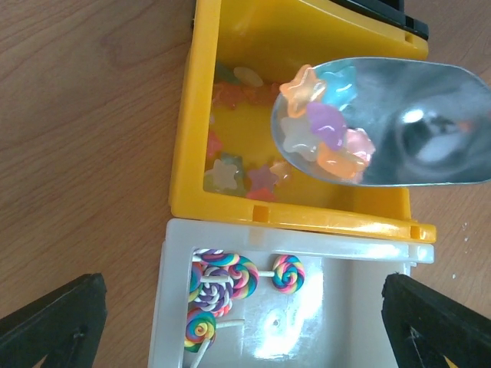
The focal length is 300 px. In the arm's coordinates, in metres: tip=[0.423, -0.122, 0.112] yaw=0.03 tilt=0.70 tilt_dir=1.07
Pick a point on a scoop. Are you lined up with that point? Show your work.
Scoop: at (423, 113)
Going straight down, the gripper lands at: (188, 267)
Gap right in the image ≈ 0.099 m
Gap up in the image ≈ 0.078 m
Image right, in the arm's axes = (cos(yaw), sin(yaw)) = (cos(0.03), sin(0.03)) = (1.000, 0.030)
Image up, in the arm's axes = (-sin(yaw), cos(yaw)) = (-0.030, 1.000)
Move = gap right * image right + gap up * image up = 0.099 * (1.000, 0.030) + 0.078 * (-0.030, 1.000) = (0.097, 0.081) m
New position = tip + move = (0.423, -0.122) + (0.097, 0.081) = (0.520, -0.041) m
Distance to move = sqrt(0.097^2 + 0.081^2) = 0.126 m
Lined up (within 0.02 m)? 0.126 >= 0.02, so no
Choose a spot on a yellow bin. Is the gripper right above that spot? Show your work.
Yellow bin: at (271, 37)
Going straight down, the gripper lands at: (188, 267)
Gap right in the image ≈ 0.038 m
Gap up in the image ≈ 0.131 m
Image right, in the arm's axes = (cos(yaw), sin(yaw)) = (cos(0.03), sin(0.03)) = (1.000, 0.030)
Image up, in the arm's axes = (-sin(yaw), cos(yaw)) = (-0.030, 1.000)
Move = gap right * image right + gap up * image up = 0.038 * (1.000, 0.030) + 0.131 * (-0.030, 1.000) = (0.034, 0.132) m
New position = tip + move = (0.423, -0.122) + (0.034, 0.132) = (0.457, 0.010) m
Distance to move = sqrt(0.034^2 + 0.132^2) = 0.136 m
Lined up (within 0.02 m)? 0.136 >= 0.02, so no
